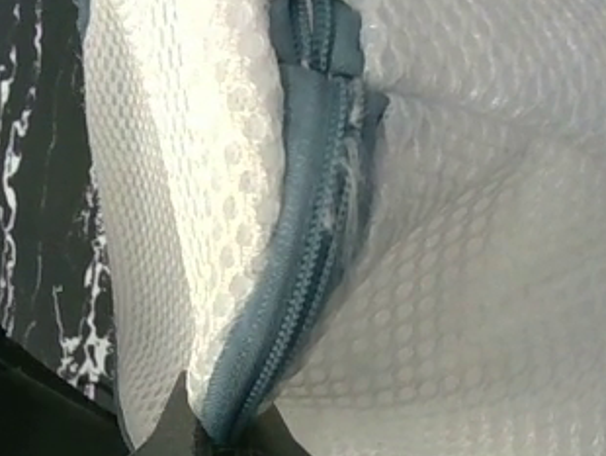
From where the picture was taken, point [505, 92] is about 119 mm away.
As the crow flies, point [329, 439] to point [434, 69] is 70 mm.
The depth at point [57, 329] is 552 mm.
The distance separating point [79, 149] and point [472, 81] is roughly 463 mm.
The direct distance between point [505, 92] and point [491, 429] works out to 66 mm.
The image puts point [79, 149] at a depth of 538 mm.
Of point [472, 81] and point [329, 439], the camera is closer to point [472, 81].
